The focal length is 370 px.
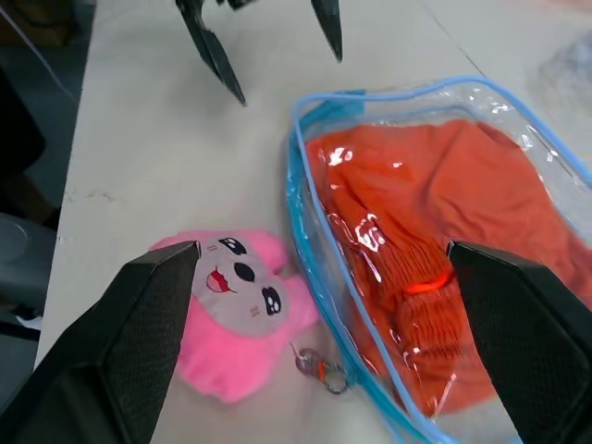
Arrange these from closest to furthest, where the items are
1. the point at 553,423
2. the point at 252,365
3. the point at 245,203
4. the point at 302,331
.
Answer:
the point at 553,423 → the point at 252,365 → the point at 302,331 → the point at 245,203

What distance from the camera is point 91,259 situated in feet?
0.826

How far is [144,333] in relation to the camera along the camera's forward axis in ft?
0.220

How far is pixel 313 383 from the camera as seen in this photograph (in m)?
0.204

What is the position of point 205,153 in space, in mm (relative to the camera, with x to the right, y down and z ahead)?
(-72, -56, 308)

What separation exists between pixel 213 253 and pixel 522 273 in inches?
5.58

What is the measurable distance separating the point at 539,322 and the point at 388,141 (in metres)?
0.237

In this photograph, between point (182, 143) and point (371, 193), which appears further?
point (182, 143)

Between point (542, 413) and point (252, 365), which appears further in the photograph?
point (252, 365)

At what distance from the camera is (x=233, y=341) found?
165 millimetres

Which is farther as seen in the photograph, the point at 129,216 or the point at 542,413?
the point at 129,216

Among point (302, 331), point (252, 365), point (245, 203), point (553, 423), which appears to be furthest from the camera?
point (245, 203)

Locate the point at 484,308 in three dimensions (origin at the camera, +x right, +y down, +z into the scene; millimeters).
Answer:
(44, 20, 83)

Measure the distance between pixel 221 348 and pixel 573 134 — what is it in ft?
1.146

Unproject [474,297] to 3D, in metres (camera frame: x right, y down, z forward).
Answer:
(0.044, 0.019, 0.087)

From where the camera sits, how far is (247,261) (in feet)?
0.630

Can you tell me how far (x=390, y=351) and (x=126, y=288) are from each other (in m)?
0.157

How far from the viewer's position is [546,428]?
6.2 cm

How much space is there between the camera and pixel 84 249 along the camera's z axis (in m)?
0.256

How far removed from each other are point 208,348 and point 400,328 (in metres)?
0.099

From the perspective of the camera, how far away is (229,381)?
0.167m

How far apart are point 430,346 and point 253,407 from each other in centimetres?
10.0

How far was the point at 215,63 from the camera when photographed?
256mm
